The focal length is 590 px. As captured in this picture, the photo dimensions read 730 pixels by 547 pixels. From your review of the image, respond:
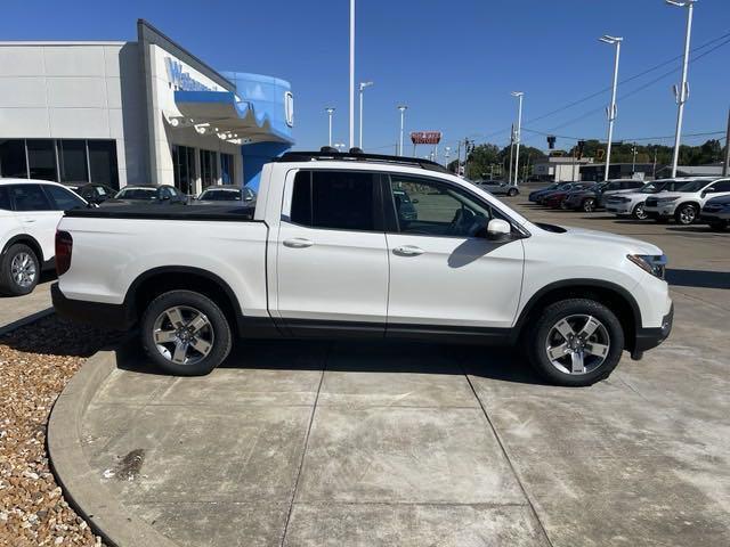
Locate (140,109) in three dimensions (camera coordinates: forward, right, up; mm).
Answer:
(21875, -8332, 6085)

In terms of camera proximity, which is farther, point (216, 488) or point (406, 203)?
point (406, 203)

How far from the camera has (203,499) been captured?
10.9ft

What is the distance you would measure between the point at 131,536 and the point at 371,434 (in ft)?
5.67

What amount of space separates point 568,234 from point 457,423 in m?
1.97

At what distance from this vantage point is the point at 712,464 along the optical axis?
3822 millimetres

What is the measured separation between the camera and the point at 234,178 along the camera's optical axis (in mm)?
38906

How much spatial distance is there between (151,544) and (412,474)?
1.54 metres

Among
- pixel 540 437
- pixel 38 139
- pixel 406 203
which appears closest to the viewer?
pixel 540 437

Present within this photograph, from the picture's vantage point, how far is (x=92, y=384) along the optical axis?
4703mm

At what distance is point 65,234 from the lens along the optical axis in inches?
198

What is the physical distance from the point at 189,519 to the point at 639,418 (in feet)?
11.0

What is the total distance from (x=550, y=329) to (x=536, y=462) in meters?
1.43

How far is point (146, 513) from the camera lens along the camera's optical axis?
3.20 metres

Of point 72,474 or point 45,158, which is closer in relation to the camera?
point 72,474

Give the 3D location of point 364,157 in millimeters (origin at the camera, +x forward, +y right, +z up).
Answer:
(5156, -5, 1015)

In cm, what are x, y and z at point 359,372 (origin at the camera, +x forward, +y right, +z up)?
(534, -5, -90)

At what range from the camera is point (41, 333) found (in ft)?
20.2

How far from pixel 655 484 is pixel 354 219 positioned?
287cm

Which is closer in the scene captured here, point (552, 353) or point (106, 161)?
point (552, 353)

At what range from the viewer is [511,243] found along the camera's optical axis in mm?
4852

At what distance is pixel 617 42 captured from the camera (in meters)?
43.1

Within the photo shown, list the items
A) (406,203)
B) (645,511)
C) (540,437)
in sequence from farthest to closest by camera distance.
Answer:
(406,203) > (540,437) > (645,511)
